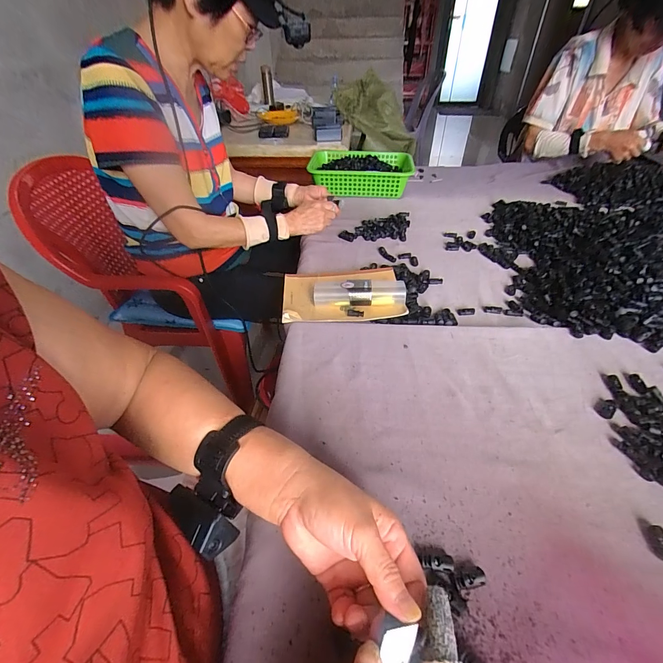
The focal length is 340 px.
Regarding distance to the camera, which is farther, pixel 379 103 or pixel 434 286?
pixel 379 103

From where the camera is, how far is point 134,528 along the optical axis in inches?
7.78

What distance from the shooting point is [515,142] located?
4.508ft

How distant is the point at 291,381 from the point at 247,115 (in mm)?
2351

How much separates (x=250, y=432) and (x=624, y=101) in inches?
61.53

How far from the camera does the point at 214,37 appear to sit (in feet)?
1.952

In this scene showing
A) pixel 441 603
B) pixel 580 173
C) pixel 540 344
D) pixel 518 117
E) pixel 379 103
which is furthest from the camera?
pixel 379 103

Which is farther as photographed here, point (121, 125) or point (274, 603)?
point (121, 125)

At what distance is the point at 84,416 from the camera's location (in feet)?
0.707

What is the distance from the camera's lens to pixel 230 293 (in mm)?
855

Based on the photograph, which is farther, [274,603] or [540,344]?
[540,344]

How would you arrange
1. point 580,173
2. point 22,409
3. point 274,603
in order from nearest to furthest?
point 22,409 < point 274,603 < point 580,173

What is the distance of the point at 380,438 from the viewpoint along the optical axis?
400 millimetres

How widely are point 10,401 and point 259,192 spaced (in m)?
0.888

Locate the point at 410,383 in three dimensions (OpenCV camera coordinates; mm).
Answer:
(105, 70, 461)

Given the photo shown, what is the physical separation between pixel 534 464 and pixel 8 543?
16.93 inches

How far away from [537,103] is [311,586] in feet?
4.902

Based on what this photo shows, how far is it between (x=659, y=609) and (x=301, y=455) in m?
0.321

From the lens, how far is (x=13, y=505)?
15.2 centimetres

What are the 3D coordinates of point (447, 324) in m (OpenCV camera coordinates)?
(0.188, -0.012, 0.559)

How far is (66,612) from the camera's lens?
0.163 metres

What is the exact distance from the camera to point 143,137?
57.5 cm

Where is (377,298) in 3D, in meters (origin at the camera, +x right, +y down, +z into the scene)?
(0.078, -0.056, 0.589)
